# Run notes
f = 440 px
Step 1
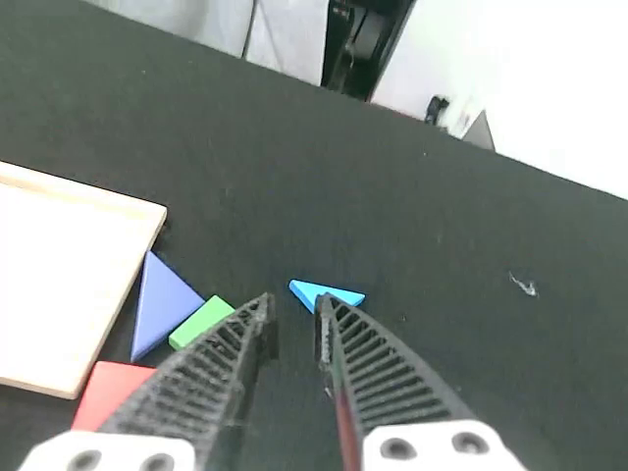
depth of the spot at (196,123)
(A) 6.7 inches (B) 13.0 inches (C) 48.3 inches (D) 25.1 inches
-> B
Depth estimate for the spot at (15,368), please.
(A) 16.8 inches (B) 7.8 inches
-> B
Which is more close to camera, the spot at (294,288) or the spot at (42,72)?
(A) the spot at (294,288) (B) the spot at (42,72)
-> A
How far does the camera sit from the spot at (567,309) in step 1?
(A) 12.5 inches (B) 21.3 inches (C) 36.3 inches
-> A
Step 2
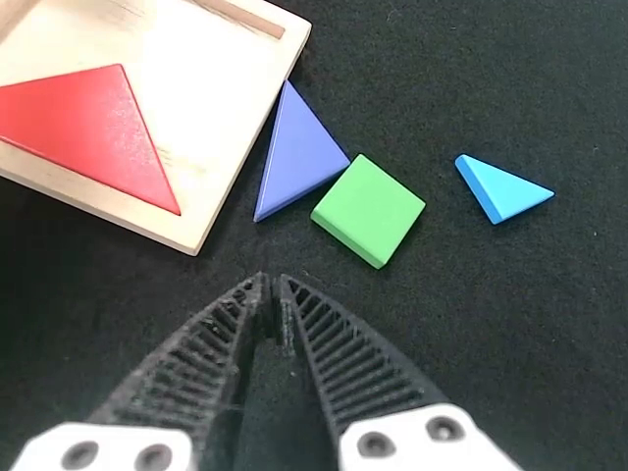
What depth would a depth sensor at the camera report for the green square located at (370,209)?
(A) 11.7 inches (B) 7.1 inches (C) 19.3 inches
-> B
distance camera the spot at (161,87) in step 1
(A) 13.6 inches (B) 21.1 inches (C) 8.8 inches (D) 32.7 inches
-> A
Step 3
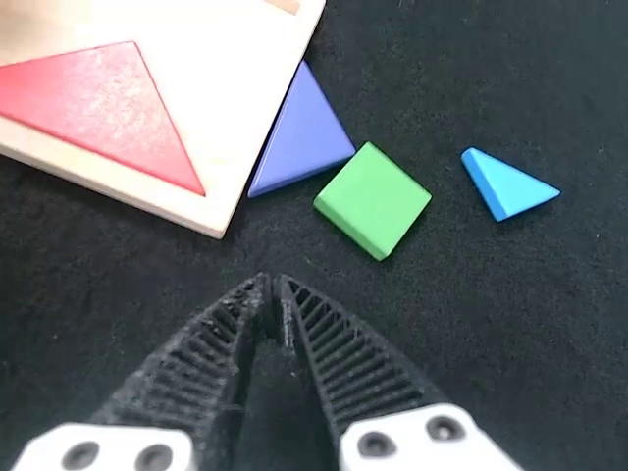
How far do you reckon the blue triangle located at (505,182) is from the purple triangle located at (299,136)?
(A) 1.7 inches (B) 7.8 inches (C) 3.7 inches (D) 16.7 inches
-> C
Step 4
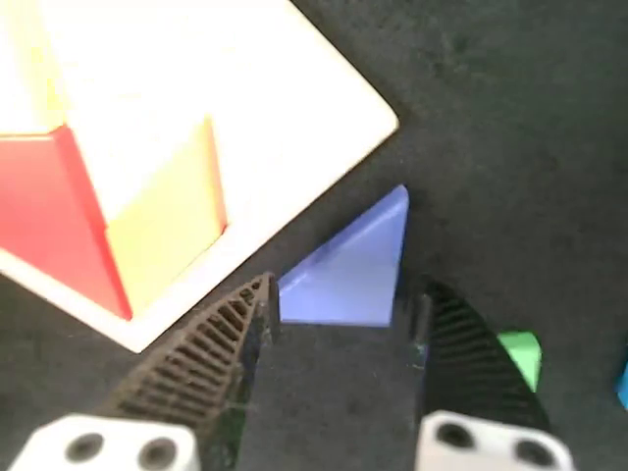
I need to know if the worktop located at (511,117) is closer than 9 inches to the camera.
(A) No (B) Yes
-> B
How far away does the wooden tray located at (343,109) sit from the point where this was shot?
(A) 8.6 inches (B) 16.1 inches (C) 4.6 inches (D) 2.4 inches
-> C
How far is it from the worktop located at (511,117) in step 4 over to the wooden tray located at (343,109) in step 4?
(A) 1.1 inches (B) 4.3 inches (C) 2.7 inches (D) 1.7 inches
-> D
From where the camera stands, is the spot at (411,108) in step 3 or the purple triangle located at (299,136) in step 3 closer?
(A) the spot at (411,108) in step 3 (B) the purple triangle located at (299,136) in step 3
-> B
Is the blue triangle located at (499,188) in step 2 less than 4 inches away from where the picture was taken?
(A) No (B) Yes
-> A
